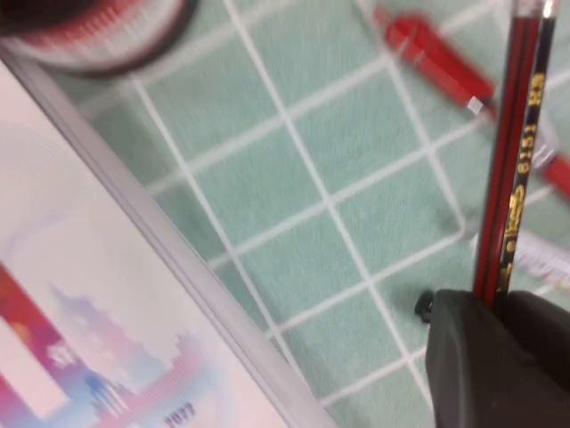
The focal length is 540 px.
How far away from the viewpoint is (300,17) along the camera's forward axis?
22.7cm

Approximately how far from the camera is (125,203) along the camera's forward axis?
0.730ft

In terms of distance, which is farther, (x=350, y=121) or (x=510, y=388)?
(x=350, y=121)

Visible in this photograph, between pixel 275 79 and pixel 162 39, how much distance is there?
0.049 m

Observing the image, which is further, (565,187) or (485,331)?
(565,187)

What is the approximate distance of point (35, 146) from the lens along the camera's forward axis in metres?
0.216

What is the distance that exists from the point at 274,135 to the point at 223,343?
0.092 meters

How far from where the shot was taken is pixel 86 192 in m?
0.219

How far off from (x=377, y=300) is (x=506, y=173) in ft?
0.503

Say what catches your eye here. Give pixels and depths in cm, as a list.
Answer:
- pen holder (90,30): 17.7 cm

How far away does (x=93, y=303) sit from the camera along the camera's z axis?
226 millimetres

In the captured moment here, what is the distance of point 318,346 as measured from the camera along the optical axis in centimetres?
24.7

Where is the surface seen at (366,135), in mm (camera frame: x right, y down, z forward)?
(38, -37, 234)

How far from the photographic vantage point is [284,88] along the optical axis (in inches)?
9.11

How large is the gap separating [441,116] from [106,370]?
17.9 centimetres

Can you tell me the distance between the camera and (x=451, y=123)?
234 mm

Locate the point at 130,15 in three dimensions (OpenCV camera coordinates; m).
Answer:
(-0.048, -0.067, 0.177)

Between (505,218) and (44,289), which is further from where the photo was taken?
(44,289)
